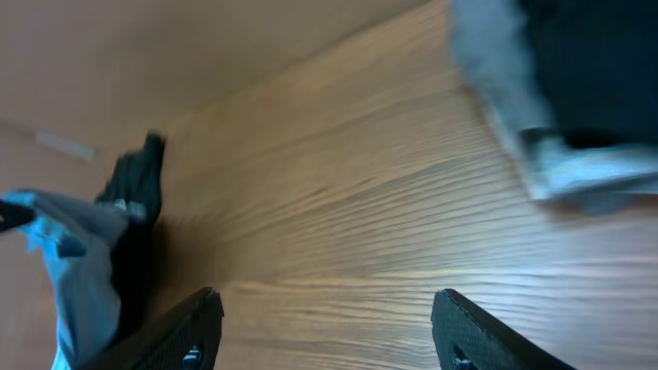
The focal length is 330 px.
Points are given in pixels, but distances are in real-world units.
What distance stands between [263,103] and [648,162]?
51.8 cm

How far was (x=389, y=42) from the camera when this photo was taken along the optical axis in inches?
19.25

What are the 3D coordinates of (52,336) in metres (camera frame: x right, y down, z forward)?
(-0.589, 0.330, 0.713)

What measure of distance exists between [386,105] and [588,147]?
254mm

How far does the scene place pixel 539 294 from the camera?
0.292m

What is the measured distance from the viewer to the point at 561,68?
0.786ft

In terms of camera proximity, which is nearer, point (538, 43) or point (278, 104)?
point (538, 43)

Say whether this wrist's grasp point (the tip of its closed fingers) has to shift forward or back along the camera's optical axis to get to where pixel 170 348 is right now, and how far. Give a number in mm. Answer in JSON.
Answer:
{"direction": "back", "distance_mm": 29}

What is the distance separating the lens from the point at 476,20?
0.313 meters

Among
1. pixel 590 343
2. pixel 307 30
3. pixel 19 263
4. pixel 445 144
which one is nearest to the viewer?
pixel 590 343

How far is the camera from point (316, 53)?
569mm

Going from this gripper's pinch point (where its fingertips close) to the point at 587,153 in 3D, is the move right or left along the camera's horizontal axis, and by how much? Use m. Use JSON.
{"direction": "right", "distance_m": 0.189}

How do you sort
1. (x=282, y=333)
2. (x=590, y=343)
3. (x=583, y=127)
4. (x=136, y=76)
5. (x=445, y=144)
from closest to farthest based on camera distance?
(x=583, y=127) → (x=590, y=343) → (x=445, y=144) → (x=282, y=333) → (x=136, y=76)

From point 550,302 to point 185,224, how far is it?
1.798 ft

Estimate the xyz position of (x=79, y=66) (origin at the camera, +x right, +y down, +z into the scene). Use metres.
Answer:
(-0.448, -0.213, 0.600)

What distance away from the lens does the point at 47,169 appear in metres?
0.892

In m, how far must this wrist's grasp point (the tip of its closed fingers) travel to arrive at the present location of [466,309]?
0.038

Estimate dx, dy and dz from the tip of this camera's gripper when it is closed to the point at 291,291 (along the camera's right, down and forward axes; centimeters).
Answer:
(-4.4, 10.4, 33.5)

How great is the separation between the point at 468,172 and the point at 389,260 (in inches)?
5.14

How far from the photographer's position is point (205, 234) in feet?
1.838

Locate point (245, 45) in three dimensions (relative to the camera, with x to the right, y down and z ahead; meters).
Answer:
(-0.136, -0.232, 0.558)

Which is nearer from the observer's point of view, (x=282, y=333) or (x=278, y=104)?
(x=282, y=333)

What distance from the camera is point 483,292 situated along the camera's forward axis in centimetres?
31.5

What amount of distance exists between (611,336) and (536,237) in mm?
89

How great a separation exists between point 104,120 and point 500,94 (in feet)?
2.729

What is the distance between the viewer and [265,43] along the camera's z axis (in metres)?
0.554

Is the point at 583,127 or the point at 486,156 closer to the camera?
the point at 583,127
